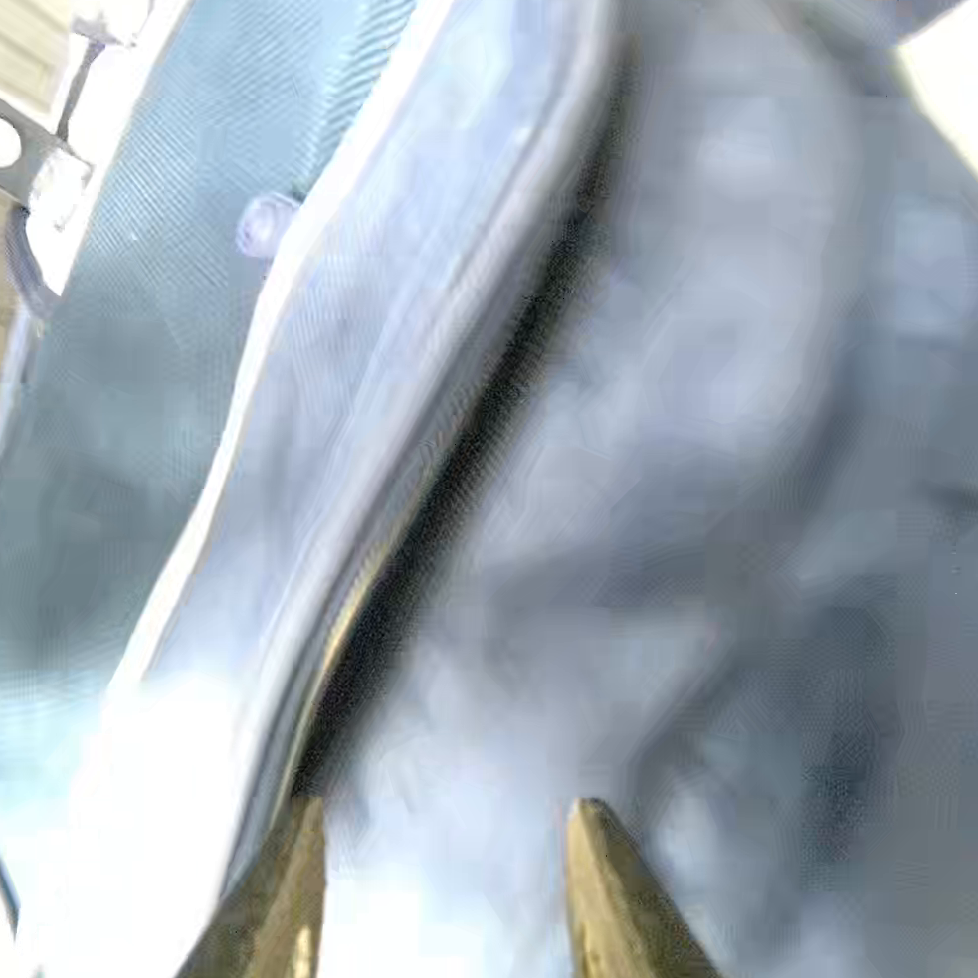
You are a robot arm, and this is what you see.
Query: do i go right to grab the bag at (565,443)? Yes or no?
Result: yes
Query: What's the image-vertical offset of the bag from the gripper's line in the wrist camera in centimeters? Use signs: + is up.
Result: 4
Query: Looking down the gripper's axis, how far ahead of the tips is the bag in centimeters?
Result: 4
